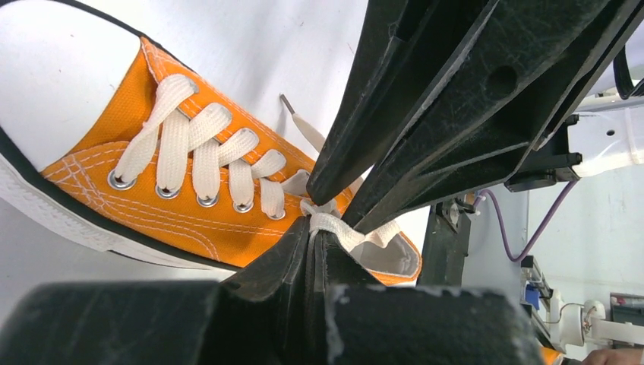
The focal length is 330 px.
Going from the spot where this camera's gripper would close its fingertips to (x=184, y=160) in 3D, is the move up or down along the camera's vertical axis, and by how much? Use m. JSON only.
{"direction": "up", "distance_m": 0.027}

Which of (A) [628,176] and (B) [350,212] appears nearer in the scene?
(B) [350,212]

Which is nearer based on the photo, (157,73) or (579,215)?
(157,73)

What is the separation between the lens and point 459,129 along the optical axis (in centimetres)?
10.0

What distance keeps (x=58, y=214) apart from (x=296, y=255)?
91mm

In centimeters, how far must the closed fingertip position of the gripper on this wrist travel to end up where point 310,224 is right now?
1.8

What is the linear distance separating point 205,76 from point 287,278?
0.15m

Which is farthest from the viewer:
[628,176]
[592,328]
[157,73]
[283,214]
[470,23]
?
[628,176]

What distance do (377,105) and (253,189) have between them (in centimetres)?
6.8

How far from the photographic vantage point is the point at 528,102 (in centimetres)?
11.4

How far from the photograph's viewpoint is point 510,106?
4.78 inches

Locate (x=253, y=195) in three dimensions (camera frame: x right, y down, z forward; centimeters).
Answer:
(-3.4, 0.4, 15.2)

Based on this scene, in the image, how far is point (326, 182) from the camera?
0.439 feet

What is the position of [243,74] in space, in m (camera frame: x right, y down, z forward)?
(-0.054, -0.073, 0.213)

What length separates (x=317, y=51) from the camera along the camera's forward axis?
271mm

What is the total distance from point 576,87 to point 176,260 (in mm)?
176

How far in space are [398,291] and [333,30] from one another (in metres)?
0.30

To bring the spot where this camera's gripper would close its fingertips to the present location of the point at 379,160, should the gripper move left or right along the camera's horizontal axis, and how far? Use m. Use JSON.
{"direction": "right", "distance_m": 0.024}

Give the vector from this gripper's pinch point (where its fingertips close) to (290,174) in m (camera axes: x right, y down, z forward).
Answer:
(-0.013, -0.022, 0.012)

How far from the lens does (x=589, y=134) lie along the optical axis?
0.36 m

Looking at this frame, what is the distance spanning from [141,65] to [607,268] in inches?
106.67

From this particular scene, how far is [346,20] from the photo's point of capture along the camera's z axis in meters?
0.31

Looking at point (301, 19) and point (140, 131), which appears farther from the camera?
point (301, 19)

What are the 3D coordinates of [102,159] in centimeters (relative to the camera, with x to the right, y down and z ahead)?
(-8.0, -1.0, 11.7)

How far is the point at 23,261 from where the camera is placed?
0.13 metres

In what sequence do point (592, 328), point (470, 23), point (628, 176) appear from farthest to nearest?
point (628, 176), point (592, 328), point (470, 23)

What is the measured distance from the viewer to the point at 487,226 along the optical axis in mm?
608
